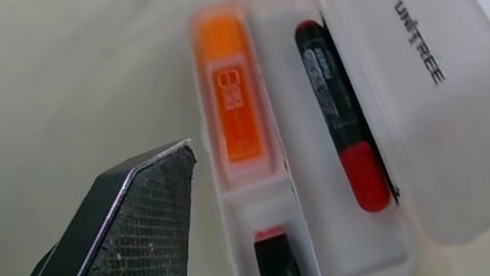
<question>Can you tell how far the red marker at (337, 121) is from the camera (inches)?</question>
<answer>10.6</answer>
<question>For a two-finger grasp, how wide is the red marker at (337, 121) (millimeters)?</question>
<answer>19</answer>
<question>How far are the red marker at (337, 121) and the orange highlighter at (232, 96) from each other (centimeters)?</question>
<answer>6.0</answer>
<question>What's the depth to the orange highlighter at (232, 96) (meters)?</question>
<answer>0.282</answer>
